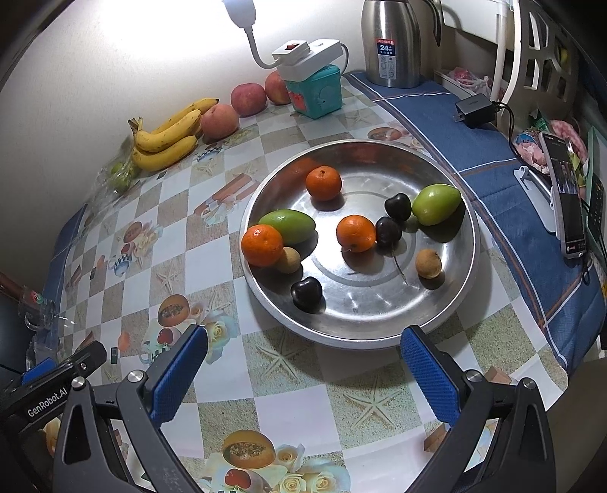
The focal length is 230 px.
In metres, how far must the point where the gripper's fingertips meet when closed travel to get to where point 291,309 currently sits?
0.07

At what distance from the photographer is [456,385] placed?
58 millimetres

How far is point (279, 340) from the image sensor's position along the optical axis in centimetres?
20.2

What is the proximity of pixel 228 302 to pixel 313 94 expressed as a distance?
328 millimetres

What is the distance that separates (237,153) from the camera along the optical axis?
0.34 meters

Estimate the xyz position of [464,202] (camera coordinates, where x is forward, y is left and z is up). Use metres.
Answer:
(0.185, -0.161, 0.058)

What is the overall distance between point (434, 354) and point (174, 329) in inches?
9.97

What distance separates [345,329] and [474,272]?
12.2cm

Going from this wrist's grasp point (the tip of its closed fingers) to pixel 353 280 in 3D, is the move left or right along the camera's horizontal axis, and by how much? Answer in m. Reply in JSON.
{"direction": "right", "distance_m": 0.046}

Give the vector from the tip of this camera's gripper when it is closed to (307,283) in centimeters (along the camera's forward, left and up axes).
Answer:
(7.0, -0.4, 1.7)

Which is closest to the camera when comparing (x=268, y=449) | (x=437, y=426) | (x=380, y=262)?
(x=437, y=426)

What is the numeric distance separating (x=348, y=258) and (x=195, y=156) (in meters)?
0.35

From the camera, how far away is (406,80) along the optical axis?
345 millimetres

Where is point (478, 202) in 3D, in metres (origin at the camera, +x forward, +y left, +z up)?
(0.214, -0.213, 0.070)

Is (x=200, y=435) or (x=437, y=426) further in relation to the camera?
(x=200, y=435)

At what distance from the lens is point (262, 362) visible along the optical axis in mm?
195

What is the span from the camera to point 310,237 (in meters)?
0.24

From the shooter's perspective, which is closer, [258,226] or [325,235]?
[258,226]

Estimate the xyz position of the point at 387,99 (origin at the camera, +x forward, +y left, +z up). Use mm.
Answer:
(342, -162, 307)

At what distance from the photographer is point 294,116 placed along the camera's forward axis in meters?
0.36

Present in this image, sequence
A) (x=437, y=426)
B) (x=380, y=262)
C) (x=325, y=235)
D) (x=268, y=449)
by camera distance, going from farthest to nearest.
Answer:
(x=325, y=235) > (x=380, y=262) > (x=268, y=449) > (x=437, y=426)

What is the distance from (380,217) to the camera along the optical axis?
23.5cm

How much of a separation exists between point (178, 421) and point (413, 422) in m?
0.23

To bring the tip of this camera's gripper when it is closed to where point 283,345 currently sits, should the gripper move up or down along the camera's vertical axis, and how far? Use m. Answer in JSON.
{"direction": "down", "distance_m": 0.040}

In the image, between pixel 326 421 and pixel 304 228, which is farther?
pixel 304 228

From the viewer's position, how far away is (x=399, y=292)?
0.648ft

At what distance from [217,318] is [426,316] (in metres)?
0.20
